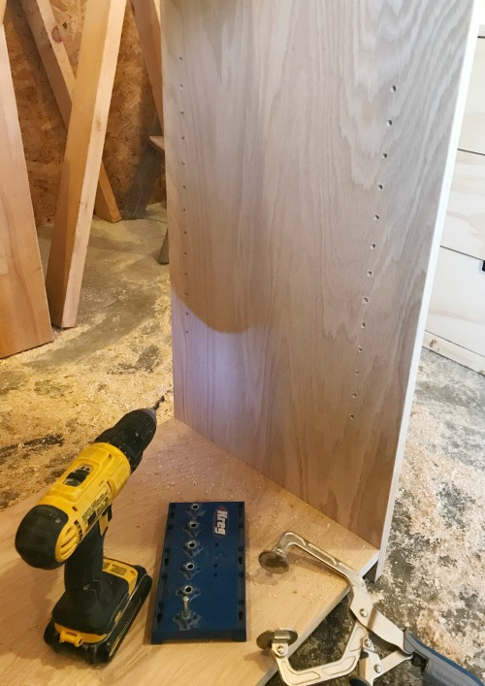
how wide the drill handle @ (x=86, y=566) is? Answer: About 3.4 centimeters, judging by the image.
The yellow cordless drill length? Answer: It comes to about 20.2 centimeters.
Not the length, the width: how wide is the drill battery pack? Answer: Roughly 6.8 centimeters.
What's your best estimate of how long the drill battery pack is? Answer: 11.2 centimeters, roughly.
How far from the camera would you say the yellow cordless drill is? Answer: The depth is 72.9 centimeters.
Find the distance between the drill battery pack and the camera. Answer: Its depth is about 76.9 centimeters.
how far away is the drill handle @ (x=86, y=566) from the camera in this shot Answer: 74.7 centimeters.
